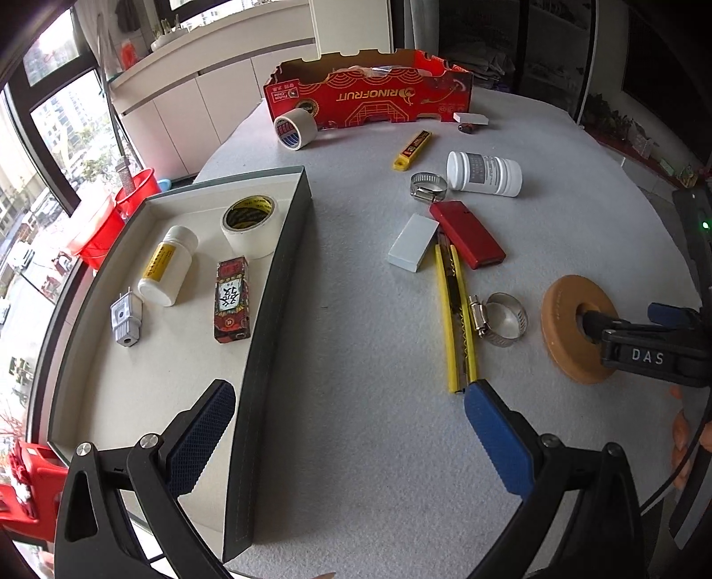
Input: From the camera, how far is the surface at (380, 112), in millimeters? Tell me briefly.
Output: Maybe 314 mm.
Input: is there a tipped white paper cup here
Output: No.
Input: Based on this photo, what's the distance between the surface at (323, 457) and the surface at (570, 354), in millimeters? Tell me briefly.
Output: Close to 164 mm.
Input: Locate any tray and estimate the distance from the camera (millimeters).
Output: (285, 249), 182 mm
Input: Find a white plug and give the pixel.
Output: (125, 321)
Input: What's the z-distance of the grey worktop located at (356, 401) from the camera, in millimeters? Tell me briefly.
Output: Looks like 152 mm.
